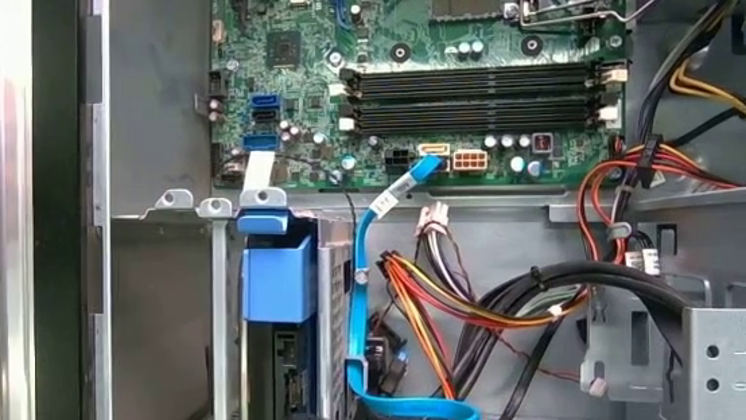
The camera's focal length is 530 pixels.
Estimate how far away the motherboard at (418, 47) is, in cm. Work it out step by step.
Real size: about 24.9 cm
Opposite edges: (212, 47), (628, 47)
Apparent size = 628 - 212 = 416 px
Distance = focal length * real size / apparent size = 530 * 24.9 / 416 = 31.7 cm
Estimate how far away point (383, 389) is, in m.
0.313
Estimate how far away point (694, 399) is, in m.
0.162
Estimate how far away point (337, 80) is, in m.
0.331
